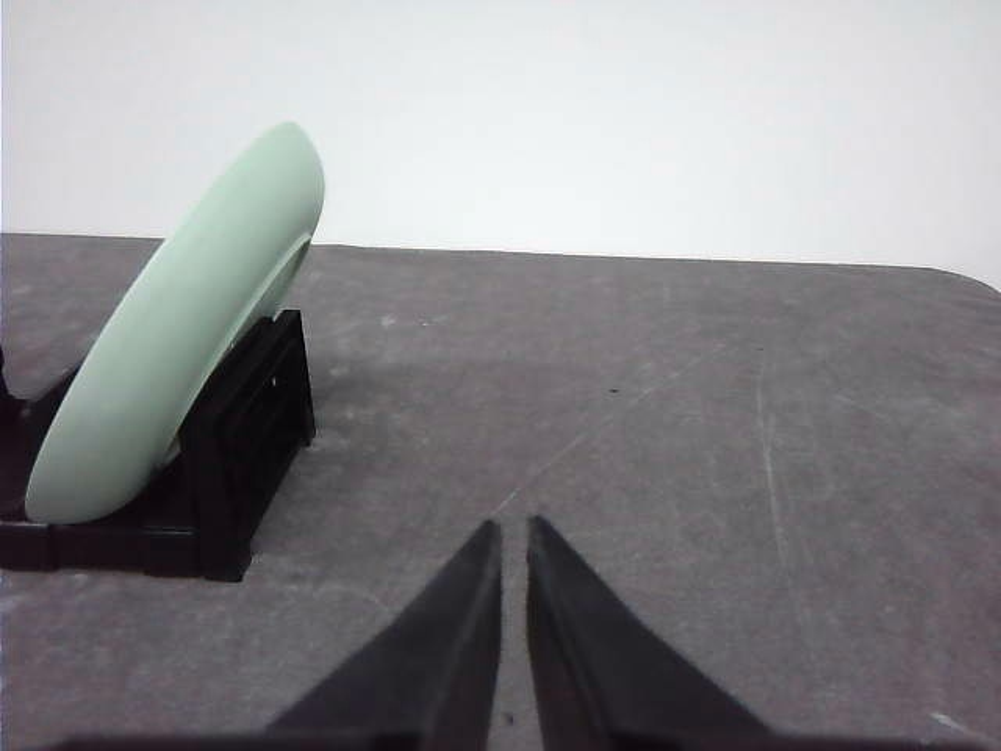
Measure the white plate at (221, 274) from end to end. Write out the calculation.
True span ≈ 17.2 cm
Edge pixels: (38, 520), (313, 150)
Span in pixels = √((313 − 38)² + (520 − 150)²) = 461 px
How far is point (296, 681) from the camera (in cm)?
26.0
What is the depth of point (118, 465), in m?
0.246
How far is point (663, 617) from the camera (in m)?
0.293
